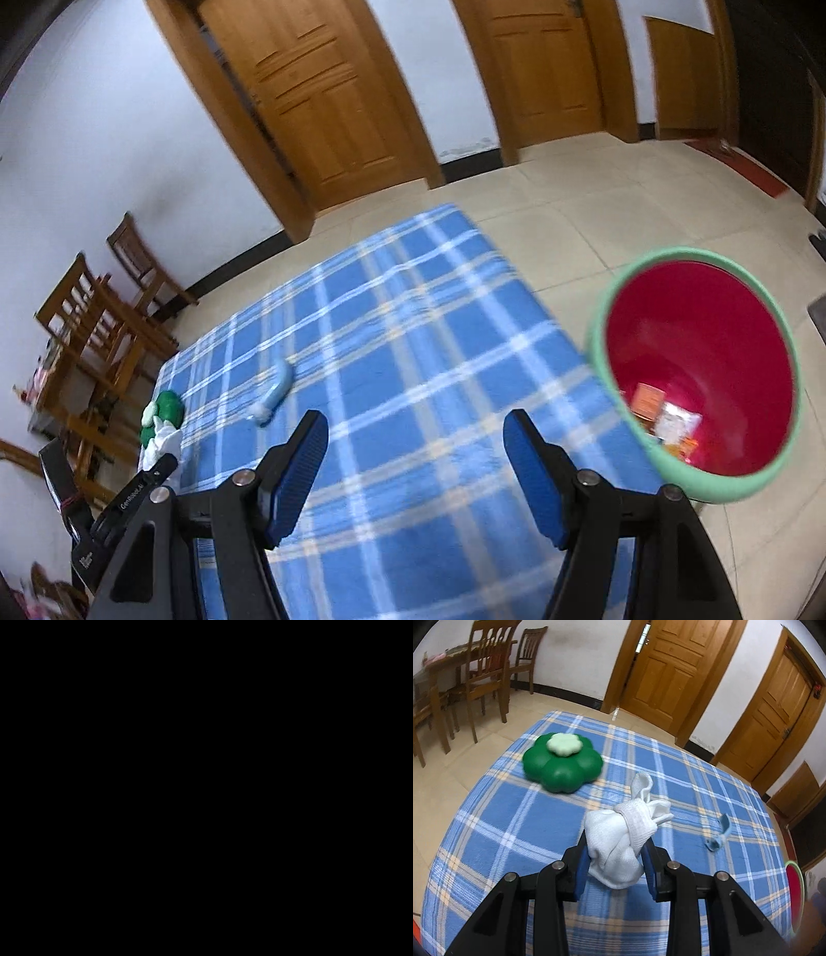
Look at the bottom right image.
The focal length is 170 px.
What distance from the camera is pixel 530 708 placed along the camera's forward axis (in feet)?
4.574

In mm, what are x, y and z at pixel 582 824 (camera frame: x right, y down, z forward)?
(-36, 35, 153)

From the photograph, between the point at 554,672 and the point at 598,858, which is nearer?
the point at 598,858

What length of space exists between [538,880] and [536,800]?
0.110 meters

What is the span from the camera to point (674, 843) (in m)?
0.169

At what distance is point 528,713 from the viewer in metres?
1.328

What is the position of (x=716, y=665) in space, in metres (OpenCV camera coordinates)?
(0.916, -1.170, 1.044)

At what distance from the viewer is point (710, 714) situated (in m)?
1.328

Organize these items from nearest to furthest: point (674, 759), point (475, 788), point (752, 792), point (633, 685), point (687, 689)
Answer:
1. point (475, 788)
2. point (674, 759)
3. point (752, 792)
4. point (687, 689)
5. point (633, 685)

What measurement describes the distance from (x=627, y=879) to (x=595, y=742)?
0.693 ft

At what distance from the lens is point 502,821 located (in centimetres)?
12.6

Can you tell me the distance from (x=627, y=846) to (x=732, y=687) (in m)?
1.730

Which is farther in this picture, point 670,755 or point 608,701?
point 608,701

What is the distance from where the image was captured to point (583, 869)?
79mm

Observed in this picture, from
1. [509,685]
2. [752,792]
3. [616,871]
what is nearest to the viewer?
[616,871]

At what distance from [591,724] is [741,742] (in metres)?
2.024

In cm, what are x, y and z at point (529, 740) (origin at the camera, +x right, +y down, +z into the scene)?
(-13.2, -7.0, 21.1)

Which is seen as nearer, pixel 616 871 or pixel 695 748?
pixel 616 871

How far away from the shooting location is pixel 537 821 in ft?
0.458

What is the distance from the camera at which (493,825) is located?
0.393 ft

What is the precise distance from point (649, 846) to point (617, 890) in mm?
62

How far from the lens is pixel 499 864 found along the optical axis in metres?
0.101

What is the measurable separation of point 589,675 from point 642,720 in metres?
0.806
